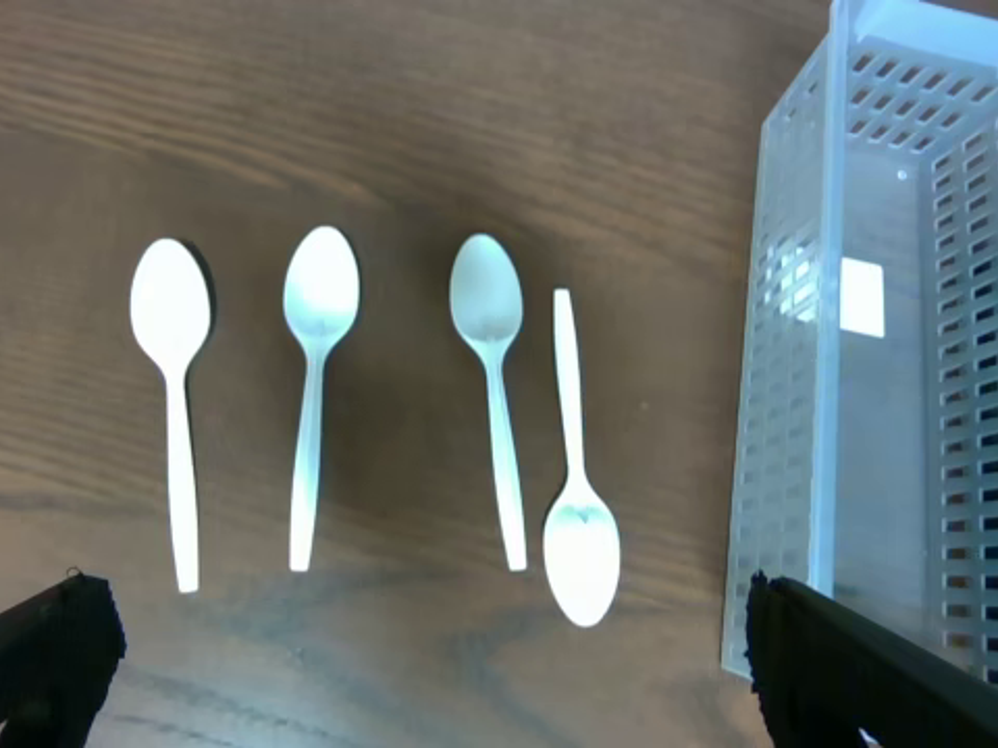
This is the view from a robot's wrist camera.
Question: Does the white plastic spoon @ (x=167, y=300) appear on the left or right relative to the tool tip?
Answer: Left.

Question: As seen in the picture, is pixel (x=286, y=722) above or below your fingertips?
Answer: Below.

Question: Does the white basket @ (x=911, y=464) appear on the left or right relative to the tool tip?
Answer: Right.

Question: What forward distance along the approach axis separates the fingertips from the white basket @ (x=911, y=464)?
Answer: 22.4 cm.

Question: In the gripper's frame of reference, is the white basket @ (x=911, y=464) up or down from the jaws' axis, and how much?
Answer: Down 12.5 cm.

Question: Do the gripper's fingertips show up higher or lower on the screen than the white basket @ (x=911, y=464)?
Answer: Lower.

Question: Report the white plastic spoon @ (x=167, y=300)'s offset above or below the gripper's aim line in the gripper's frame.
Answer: Down 4.1 cm.

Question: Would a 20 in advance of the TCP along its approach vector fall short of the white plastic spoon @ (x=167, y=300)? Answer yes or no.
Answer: No.

